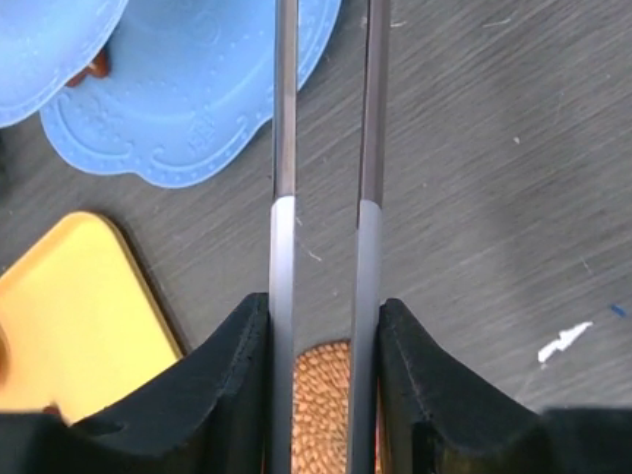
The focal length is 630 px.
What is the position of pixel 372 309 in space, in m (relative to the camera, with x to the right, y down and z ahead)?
(0.012, 0.015, 0.129)

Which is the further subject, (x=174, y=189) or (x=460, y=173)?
(x=174, y=189)

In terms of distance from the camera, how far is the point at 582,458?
33mm

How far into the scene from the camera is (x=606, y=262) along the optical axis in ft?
0.876

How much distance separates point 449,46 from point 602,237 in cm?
11.0

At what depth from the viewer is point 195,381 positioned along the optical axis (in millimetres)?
94

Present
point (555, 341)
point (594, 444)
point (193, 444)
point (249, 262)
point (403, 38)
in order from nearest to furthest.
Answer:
1. point (594, 444)
2. point (193, 444)
3. point (555, 341)
4. point (403, 38)
5. point (249, 262)

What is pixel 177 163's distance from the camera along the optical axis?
0.357 meters

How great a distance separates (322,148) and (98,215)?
159mm

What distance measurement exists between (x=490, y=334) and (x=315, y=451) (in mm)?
118

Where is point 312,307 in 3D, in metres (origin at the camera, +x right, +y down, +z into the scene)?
(-0.002, 0.038, 0.340)

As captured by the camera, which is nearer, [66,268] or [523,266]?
[523,266]

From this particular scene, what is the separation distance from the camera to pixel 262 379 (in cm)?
11.4

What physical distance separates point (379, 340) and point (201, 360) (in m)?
0.036

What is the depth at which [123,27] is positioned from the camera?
1.252 ft

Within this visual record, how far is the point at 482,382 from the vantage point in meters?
0.092

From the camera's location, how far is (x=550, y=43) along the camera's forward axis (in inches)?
10.63

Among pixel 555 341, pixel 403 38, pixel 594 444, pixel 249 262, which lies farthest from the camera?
pixel 249 262

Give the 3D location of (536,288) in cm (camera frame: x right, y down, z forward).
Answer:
(10.0, 2.3, 28.2)

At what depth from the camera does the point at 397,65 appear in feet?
1.000

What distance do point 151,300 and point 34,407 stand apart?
147mm

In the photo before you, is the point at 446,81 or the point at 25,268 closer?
the point at 446,81

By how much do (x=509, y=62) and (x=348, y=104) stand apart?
0.081 meters
